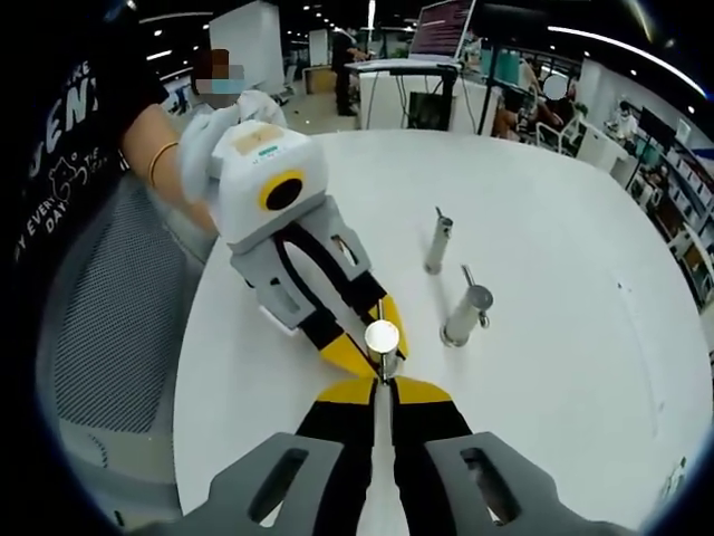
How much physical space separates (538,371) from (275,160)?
0.251m

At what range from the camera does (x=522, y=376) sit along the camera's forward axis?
16.2cm

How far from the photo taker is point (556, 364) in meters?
0.163

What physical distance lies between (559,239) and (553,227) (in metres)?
0.027

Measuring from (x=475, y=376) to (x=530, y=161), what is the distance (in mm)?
518

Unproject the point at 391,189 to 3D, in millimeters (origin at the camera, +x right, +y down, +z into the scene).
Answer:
(27, -118, 321)

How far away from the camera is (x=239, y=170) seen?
0.280 feet

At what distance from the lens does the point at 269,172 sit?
3.63 inches

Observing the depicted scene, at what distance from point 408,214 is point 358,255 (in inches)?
5.81

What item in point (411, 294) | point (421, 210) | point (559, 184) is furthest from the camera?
point (559, 184)

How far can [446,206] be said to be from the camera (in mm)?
298

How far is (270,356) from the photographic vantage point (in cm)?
18.1

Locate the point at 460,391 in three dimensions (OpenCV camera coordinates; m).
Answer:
(0.070, 0.095, 0.161)

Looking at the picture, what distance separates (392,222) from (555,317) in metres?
0.219

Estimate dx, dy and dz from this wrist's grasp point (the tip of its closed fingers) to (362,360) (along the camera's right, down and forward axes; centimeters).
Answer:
(-1.0, -0.6, 1.8)

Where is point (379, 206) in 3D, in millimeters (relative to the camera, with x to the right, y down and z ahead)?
(10, -85, 297)

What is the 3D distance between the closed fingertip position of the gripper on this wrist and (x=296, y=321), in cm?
6.1

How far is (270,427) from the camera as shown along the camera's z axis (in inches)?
5.65

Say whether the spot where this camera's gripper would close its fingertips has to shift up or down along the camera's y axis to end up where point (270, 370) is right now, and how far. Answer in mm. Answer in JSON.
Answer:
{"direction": "down", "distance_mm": 21}

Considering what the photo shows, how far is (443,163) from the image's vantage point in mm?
374

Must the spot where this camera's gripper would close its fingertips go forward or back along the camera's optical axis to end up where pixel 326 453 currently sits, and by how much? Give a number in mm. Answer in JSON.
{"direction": "back", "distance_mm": 78}

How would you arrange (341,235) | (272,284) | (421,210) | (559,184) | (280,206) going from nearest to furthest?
(280,206), (272,284), (341,235), (421,210), (559,184)

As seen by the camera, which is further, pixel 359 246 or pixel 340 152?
pixel 340 152

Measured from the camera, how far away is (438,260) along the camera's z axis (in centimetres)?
21.7

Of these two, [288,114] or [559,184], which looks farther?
[288,114]

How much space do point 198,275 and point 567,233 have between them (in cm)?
54.3

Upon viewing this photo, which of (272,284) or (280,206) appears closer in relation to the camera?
(280,206)
